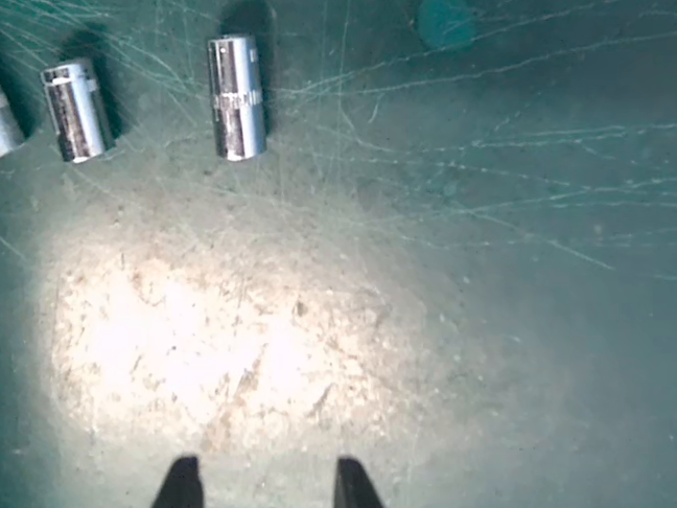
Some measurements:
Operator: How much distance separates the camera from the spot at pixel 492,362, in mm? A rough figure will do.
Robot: The depth is 175 millimetres.
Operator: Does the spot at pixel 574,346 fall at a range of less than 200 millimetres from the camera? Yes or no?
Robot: yes
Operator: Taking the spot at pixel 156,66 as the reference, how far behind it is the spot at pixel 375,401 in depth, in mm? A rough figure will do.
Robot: The gap is 24 millimetres.
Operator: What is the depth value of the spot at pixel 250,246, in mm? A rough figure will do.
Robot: The spot at pixel 250,246 sits about 168 millimetres away.
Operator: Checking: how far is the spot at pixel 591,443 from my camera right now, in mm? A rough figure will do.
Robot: I'd estimate 180 millimetres.
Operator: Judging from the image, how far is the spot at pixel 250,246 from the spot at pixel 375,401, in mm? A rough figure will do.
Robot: approx 46 millimetres
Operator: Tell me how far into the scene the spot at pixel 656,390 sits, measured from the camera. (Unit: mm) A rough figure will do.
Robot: The spot at pixel 656,390 sits about 175 millimetres away.
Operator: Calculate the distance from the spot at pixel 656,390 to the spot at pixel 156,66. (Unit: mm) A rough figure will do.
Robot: roughly 132 millimetres
